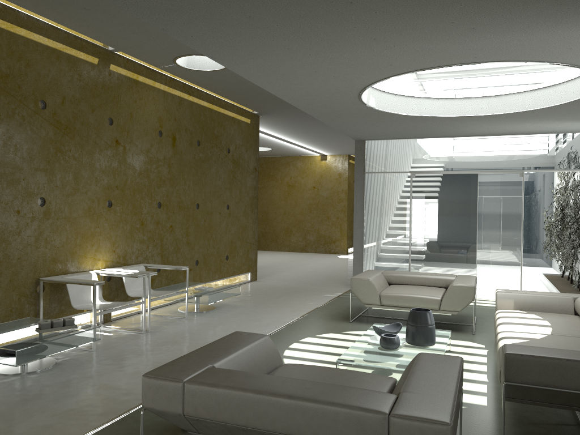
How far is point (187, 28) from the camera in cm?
362

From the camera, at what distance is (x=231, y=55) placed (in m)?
4.25

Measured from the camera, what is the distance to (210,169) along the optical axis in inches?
328

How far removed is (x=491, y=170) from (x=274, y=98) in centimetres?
377

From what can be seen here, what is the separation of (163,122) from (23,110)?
7.58 feet

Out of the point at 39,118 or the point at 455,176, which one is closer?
the point at 39,118

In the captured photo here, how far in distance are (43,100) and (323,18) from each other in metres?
3.30

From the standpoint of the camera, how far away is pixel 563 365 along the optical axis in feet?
9.42

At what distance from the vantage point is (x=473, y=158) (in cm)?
837

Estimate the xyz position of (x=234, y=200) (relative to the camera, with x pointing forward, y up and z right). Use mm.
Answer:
(9119, 314, -1013)

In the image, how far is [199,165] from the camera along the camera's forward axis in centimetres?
801

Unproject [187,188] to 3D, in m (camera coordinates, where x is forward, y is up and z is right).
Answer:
(7.68, 0.45, -1.57)

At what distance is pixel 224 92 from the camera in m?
8.09

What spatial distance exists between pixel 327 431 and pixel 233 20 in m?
2.68

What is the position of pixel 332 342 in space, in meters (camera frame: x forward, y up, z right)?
(5.34, -1.33, 0.45)

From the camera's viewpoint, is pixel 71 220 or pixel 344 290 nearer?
pixel 71 220

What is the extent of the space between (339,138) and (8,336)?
9943 millimetres

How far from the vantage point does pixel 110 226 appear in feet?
20.1

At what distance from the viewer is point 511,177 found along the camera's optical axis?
812cm

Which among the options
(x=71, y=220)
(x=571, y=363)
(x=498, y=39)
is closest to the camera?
(x=571, y=363)

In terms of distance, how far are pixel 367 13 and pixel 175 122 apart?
4.63 m

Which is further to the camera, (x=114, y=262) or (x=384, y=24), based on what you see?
(x=114, y=262)

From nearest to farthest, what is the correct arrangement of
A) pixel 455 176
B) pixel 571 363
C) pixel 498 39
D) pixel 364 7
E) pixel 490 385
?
pixel 571 363 < pixel 364 7 < pixel 498 39 < pixel 490 385 < pixel 455 176
